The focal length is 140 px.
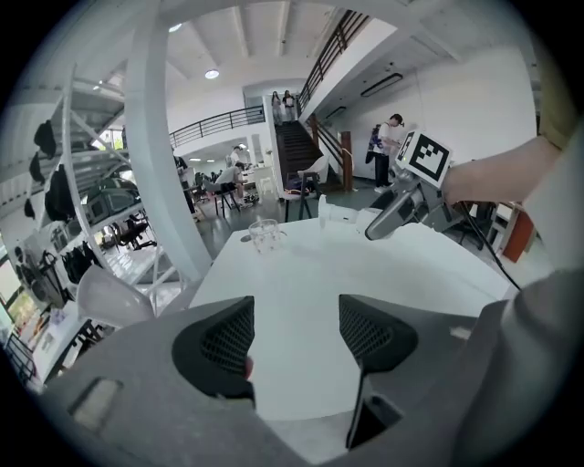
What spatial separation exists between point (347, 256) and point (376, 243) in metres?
0.112

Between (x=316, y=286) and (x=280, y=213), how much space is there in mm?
1984

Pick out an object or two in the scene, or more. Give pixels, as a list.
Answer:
- clear glass [263, 236]

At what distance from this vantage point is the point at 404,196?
16.2 centimetres

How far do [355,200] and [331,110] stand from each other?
3.656m

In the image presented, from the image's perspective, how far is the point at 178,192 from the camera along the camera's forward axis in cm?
82.4

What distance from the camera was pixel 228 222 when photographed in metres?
2.226

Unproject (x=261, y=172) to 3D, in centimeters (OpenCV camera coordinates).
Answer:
(-68.4, -117.3, 270.8)

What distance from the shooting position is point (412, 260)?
29.0cm

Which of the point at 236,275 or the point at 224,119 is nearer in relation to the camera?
the point at 236,275

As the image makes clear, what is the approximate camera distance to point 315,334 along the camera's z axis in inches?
7.54

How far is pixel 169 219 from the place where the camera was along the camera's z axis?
73.1cm

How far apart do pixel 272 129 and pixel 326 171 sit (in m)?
1.783

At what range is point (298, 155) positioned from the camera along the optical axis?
150.70 inches

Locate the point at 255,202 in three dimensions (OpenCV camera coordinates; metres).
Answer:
(-0.874, -0.597, 3.045)

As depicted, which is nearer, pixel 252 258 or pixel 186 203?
pixel 252 258

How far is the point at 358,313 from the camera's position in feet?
0.232
